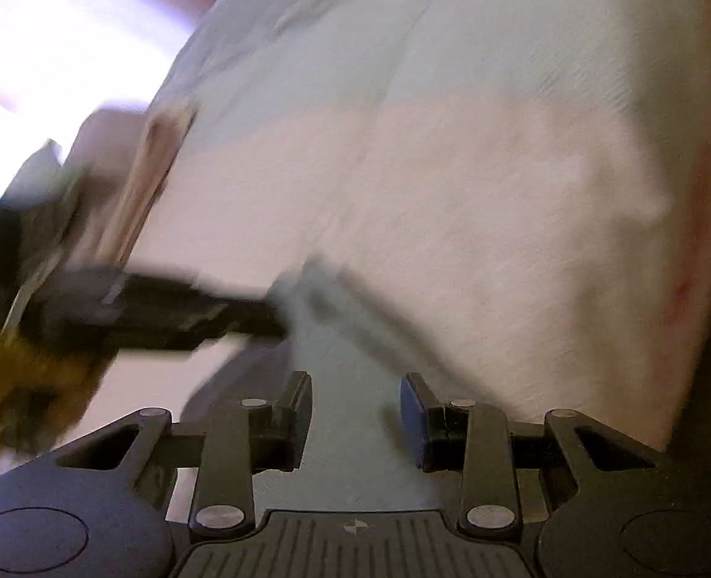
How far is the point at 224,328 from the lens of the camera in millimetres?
282

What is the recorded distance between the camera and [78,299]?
21.9 cm

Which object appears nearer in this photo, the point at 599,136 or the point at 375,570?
the point at 375,570

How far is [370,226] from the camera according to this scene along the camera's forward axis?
338 mm

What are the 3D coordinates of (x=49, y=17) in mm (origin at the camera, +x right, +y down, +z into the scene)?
(-1262, -1107, 1345)

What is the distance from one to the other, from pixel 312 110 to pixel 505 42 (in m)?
0.252

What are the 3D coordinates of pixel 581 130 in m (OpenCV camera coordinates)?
(0.123, -0.084, 0.219)

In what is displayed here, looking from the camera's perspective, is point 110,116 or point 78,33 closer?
point 110,116

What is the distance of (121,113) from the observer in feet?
2.918

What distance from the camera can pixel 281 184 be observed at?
1.538ft

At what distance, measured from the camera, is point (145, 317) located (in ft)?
0.792

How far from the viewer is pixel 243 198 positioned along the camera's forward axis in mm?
529

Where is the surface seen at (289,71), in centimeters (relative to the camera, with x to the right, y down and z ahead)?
(-8.8, -29.3, 57.2)

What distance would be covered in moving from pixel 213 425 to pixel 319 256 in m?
0.288

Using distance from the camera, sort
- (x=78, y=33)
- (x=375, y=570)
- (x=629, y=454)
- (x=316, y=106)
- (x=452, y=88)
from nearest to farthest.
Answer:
1. (x=375, y=570)
2. (x=629, y=454)
3. (x=452, y=88)
4. (x=316, y=106)
5. (x=78, y=33)

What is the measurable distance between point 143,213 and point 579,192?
33.02 inches

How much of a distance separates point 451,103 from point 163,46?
77.89 inches

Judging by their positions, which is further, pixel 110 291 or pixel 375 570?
pixel 110 291

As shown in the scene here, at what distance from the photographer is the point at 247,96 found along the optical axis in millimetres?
661

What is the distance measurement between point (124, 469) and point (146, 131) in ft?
3.047

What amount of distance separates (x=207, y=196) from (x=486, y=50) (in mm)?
457

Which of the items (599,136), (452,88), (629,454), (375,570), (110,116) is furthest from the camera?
(110,116)

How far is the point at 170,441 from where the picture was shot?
0.269ft
